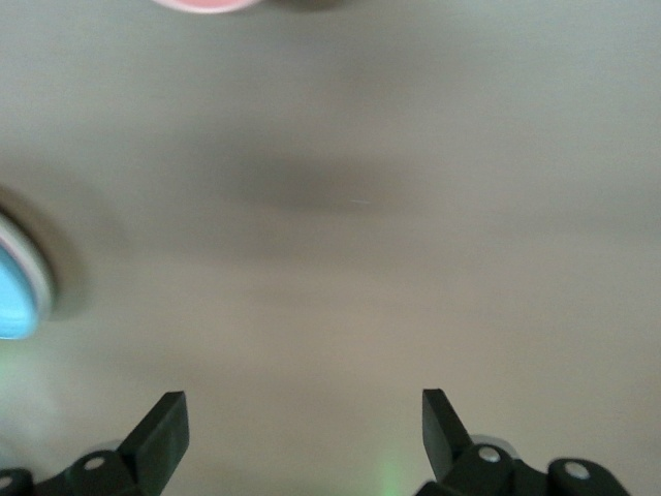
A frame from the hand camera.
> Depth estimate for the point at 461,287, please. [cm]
34.9 cm.
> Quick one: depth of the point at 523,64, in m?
0.251 m.
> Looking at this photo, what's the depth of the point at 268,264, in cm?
38.6 cm.
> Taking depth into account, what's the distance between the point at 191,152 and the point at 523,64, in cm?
25.9 cm.
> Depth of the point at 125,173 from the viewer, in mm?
368 mm.
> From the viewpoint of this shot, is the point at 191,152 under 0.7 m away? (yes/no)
Yes.
